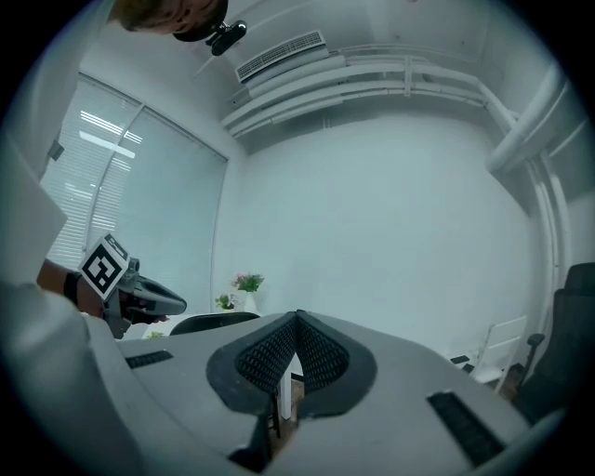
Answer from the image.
[request] Find the depth of point [367, 188].
a. 105.2 cm
b. 52.5 cm
c. 26.2 cm
[reply] a
[request] Guess how far point [275, 239] is from the lens.
a. 135.1 cm
b. 243.3 cm
[reply] a
[request] farther from camera: point [350, 232] or point [264, 273]?
a. point [350, 232]
b. point [264, 273]
[reply] b
[request] Find the depth of point [383, 169].
a. 100.8 cm
b. 14.0 cm
c. 27.1 cm
d. 52.3 cm
[reply] a
[request] What's the z-distance of point [184, 133] from the camera?
a. 36.2 cm
b. 57.8 cm
c. 92.4 cm
d. 147.8 cm
[reply] c
[request] How far would I have to move to get from point [184, 133] to point [367, 188] in a straight line?
a. 102.3 cm
b. 59.0 cm
c. 177.2 cm
d. 34.1 cm
[reply] c
